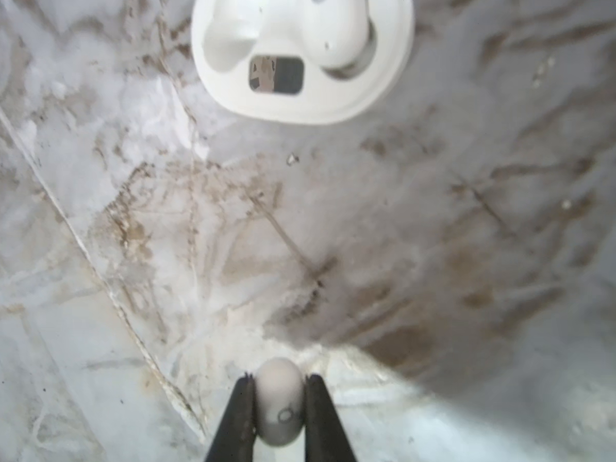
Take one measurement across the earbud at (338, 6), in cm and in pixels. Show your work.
Real size ≈ 1.6 cm
Edges: (298, 11), (367, 4)
Size in pixels = √((367 − 298)² + (11 − 4)²) = 69 px
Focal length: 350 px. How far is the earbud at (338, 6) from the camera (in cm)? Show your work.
Depth = focal length × real size / size in pixels = 350 × 1.6 / 69 = 8.1 cm
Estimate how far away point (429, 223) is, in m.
0.091
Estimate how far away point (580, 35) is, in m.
0.071
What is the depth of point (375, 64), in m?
0.076
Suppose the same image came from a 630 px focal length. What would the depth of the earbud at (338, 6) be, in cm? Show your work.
Depth = focal length × real size / size in pixels = 630 × 1.6 / 69 = 14.6 cm
